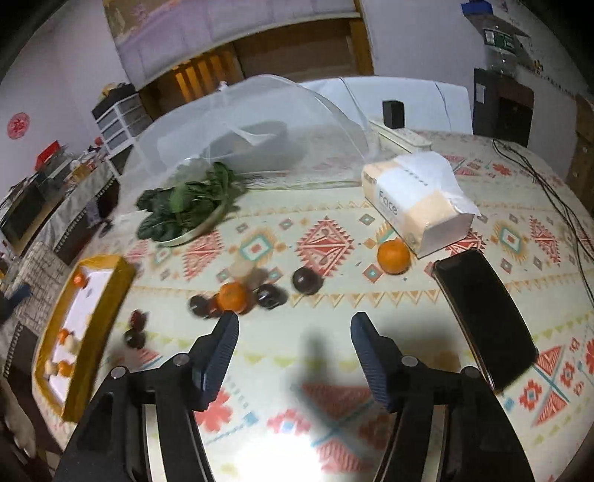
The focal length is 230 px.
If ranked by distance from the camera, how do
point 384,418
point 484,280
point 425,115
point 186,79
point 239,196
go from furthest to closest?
point 186,79 > point 425,115 > point 239,196 > point 484,280 > point 384,418

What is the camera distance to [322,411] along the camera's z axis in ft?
0.526

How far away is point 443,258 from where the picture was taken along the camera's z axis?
227mm

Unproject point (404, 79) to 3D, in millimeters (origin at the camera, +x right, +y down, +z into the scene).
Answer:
(392, -623, 550)

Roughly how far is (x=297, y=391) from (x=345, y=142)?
339mm

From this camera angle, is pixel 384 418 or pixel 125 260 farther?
pixel 125 260

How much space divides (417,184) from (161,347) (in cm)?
36.5

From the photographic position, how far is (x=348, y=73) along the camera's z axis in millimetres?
1004

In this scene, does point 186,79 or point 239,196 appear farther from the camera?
point 186,79

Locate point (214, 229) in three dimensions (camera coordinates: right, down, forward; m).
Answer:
(-0.131, -0.044, 0.360)

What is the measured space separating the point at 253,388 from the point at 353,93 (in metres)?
0.866

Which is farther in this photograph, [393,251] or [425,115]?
[425,115]

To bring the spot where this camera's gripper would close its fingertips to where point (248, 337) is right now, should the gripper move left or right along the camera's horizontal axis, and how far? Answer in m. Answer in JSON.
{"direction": "left", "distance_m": 0.048}

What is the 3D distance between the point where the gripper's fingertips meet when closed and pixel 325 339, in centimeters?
9.2

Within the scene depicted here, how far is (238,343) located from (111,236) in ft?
1.742

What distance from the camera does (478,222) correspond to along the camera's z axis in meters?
0.245

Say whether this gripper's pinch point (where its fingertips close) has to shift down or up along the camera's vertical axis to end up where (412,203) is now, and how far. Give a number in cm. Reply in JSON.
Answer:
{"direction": "up", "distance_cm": 9.3}

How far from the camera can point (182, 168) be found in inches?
20.71

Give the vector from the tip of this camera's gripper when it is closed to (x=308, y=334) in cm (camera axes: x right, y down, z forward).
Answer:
(1.3, 3.9, 8.4)

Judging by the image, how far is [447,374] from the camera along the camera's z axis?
63mm

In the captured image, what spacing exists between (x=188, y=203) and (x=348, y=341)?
0.297 metres

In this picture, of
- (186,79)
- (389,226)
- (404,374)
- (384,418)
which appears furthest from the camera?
(186,79)

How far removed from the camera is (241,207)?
383 mm

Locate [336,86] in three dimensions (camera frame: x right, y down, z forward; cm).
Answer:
(15.2, -60.3, 63.8)

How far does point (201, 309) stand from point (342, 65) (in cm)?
144.0

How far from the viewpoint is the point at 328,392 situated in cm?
17.1

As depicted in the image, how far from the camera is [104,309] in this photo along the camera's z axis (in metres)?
0.261
